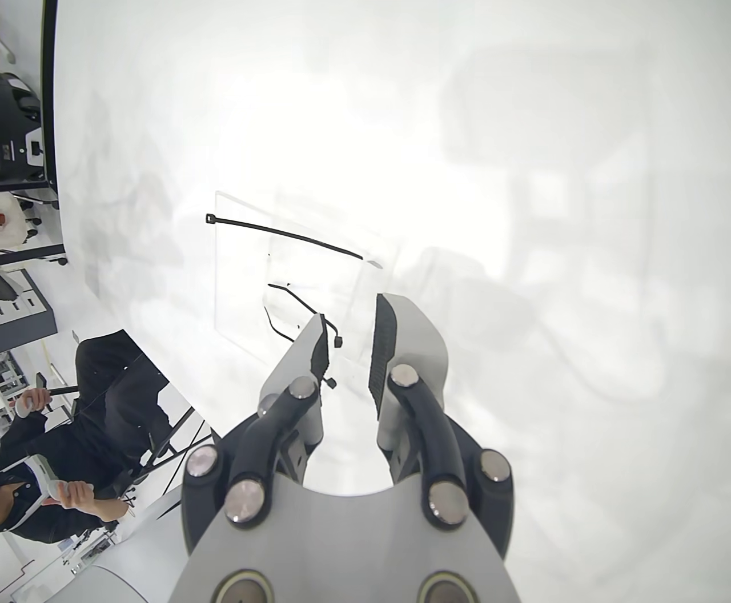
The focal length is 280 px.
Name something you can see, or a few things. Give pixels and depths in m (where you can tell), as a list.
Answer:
- clear sheet (240,285)
- curled zip tie (293,294)
- white table (514,142): 0.109 m

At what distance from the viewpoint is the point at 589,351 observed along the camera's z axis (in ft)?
0.396

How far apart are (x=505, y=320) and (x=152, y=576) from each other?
0.567 metres

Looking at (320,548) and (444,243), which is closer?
(320,548)

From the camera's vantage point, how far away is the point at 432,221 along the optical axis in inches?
5.33

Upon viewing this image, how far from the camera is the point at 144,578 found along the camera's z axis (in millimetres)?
342

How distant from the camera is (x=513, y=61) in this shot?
0.100 m

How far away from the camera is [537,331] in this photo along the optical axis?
129mm

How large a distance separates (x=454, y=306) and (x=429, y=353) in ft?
0.205

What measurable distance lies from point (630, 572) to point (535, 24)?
0.290m

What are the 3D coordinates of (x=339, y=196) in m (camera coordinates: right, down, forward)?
(-0.012, -0.056, 0.154)

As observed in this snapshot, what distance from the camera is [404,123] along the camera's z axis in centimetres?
12.6

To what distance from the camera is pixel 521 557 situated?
175mm

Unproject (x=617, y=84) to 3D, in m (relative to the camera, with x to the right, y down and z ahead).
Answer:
(0.092, -0.076, 0.088)

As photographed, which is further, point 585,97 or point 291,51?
point 291,51

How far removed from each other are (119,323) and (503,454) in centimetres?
48.2

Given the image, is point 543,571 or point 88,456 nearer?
point 543,571

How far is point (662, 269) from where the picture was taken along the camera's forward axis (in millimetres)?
99
